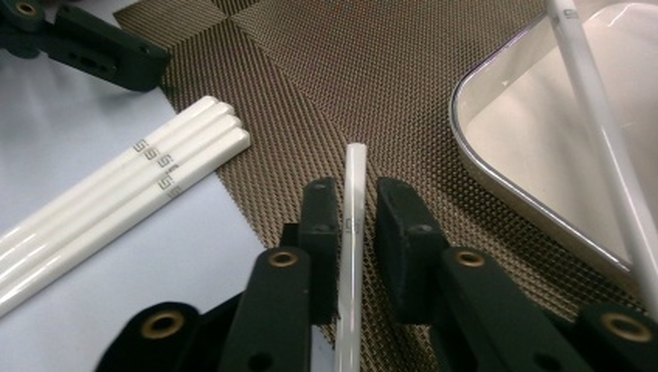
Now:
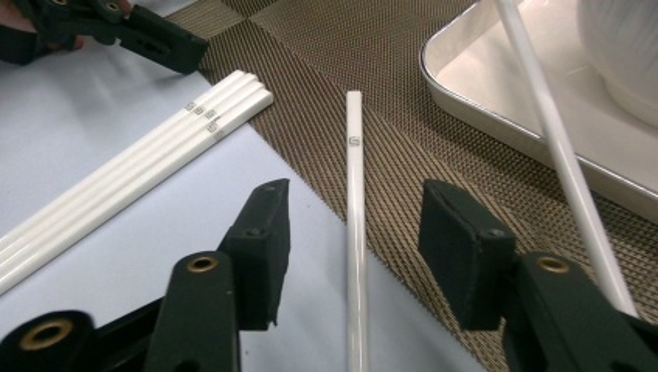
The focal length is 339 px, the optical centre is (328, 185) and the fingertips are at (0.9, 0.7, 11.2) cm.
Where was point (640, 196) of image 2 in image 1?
out of view
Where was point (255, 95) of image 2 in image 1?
[226, 136]
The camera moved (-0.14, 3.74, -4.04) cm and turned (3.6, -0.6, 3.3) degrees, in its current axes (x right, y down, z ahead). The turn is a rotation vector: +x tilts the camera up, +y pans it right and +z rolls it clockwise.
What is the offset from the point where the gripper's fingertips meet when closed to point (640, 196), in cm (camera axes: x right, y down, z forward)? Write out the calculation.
Match in image 1: out of view, so can't triangulate
Depth by eye: about 10.8 cm
Right of the camera: about 10.1 cm
Down from the camera: about 0.3 cm
Offset = (right, down, depth) - fingertips = (10.1, 0.3, 10.8) - (0.9, 0.7, 11.2) = (9.2, -0.4, -0.4) cm
Between the fingers? no
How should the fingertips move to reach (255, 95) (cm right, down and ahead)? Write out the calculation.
Match in image 1: (226, 136)
Lens distortion: small
With the camera's turn undone = (226, 136) rotated by (-3.6, 0.6, -3.3) degrees = (228, 163)
Disparity in y = 163 - 95 = 68 px
Pixels from centre = 163 - 185 = -22 px
Depth = (focal length * move down - pixels from centre * move ahead) / disparity = (339 * 3.74 - (-22) * (-4.04)) / 68 = (1267.86 - 88.88) / 68 = 1178.98 / 68 = 17.3 cm
Right of the camera = (x - centre x) * depth / focal length = (255 - 328) * 17.3 / 339 = -3.7 cm
Down from the camera = (y - centre y) * depth / focal length = (95 - 185) * 17.3 / 339 = -4.6 cm
Offset = (right, down, depth) - fingertips = (-3.7, -4.6, 17.3) - (0.9, 0.7, 11.2) = (-4.6, -5.3, 6.1) cm
Between the fingers? no
